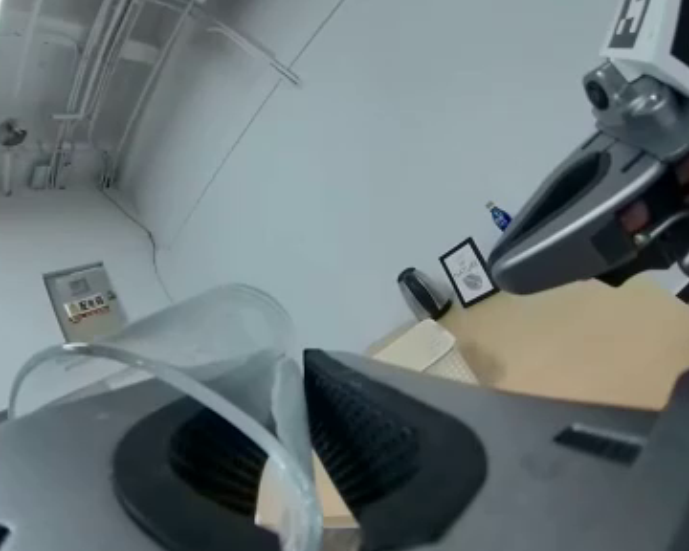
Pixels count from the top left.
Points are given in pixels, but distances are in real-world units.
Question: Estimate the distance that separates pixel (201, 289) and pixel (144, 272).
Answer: 51 centimeters.

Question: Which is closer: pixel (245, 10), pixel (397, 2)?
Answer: Pixel (397, 2).

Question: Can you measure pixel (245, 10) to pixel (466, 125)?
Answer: 139 centimeters.

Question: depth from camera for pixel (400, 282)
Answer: 120 centimeters.

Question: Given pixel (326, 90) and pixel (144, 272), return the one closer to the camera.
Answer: Pixel (326, 90).

